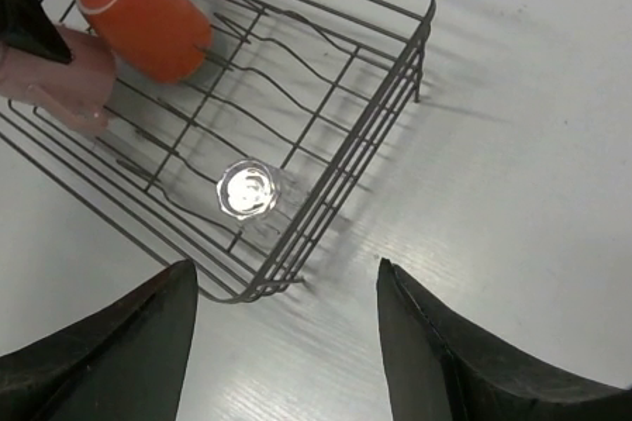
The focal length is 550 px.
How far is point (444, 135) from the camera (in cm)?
44.3
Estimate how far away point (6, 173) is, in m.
0.613
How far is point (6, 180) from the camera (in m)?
0.609
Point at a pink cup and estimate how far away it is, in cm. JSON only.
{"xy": [72, 90], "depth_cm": 50.3}
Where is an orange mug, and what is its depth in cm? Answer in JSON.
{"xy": [144, 16], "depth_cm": 45.6}
